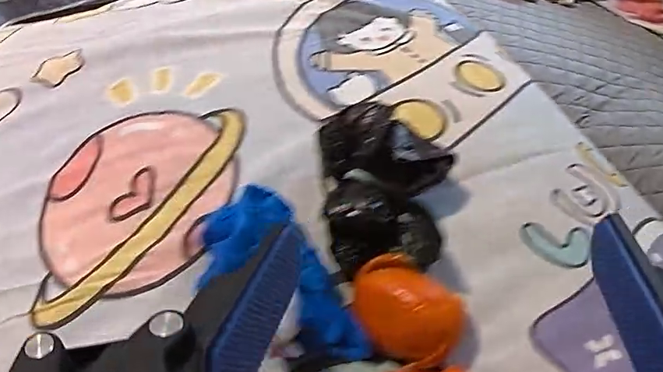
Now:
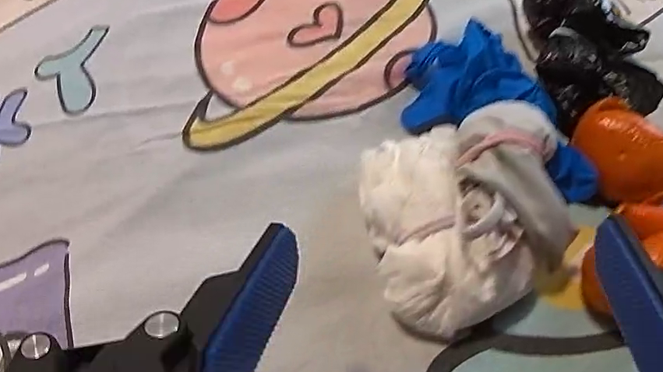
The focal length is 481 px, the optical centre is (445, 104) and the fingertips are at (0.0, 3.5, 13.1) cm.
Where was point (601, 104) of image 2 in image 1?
[374, 263]
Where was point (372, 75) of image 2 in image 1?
[174, 245]
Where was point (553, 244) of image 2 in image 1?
out of view
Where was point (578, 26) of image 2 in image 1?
[369, 167]
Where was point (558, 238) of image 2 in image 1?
out of view
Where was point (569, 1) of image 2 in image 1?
[362, 139]
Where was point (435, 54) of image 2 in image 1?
[217, 224]
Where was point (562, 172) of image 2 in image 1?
[332, 338]
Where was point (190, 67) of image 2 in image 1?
[34, 248]
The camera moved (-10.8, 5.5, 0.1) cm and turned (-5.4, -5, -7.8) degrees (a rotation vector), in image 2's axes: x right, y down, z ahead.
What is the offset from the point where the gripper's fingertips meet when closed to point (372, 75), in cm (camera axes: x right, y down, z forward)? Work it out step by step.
In image 1: (174, 245)
Lens distortion: too large to triangulate
Depth ≈ 26.3 cm
Right of the camera = (x - centre x) · depth / focal length = (372 - 445) · 26.3 / 481 = -4.0 cm
Down from the camera = (y - centre y) · depth / focal length = (75 - 104) · 26.3 / 481 = -1.6 cm
Offset = (right, down, depth) - fingertips = (-4.0, -1.6, 26.3) - (0.0, 3.5, 13.1) = (-4.0, -5.1, 13.2) cm
If I closed now, would that point be between the fingertips? no
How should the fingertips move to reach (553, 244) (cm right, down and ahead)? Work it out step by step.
In image 1: out of view, so can't triangulate
Depth ≈ 17.9 cm
Right of the camera ≈ 4.2 cm
Down from the camera ≈ 5.5 cm
Offset = (right, down, depth) - fingertips = (4.2, 5.5, 17.9) - (0.0, 3.5, 13.1) = (4.2, 2.0, 4.8) cm
If I closed now, would that point be between the fingertips? no
